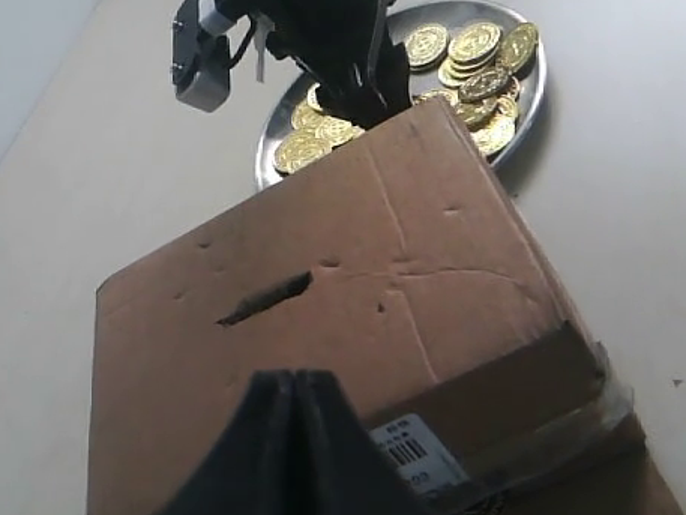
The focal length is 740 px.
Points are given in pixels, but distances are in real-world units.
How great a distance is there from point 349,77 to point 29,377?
0.321 metres

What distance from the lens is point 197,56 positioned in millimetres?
381

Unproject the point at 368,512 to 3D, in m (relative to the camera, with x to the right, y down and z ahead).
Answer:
(0.003, 0.026, 0.078)

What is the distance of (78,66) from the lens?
78.3cm

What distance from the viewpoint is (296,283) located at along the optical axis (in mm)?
301

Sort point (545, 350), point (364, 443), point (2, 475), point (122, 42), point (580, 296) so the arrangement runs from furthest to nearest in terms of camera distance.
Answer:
1. point (122, 42)
2. point (2, 475)
3. point (580, 296)
4. point (545, 350)
5. point (364, 443)

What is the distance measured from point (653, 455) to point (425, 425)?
11.0cm

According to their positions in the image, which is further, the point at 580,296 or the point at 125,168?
the point at 125,168

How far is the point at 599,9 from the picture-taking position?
461 mm

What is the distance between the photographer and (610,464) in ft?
1.019

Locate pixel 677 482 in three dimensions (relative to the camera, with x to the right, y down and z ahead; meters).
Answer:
(0.128, 0.086, 0.300)

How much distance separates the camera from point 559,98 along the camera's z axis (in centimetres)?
43.6

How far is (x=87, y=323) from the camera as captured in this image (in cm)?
52.7

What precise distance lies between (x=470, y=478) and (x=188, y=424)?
108mm

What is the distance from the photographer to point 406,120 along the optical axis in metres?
0.325

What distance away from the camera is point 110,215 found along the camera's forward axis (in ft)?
1.939

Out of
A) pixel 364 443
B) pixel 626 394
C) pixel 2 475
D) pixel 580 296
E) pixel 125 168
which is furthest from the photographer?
pixel 125 168

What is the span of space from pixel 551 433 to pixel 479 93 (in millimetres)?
241

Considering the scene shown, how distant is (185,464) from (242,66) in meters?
0.422

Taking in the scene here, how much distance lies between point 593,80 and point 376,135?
17.0 centimetres

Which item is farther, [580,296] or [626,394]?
[580,296]

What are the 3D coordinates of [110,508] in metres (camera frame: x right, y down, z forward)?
(-0.088, 0.095, 0.281)
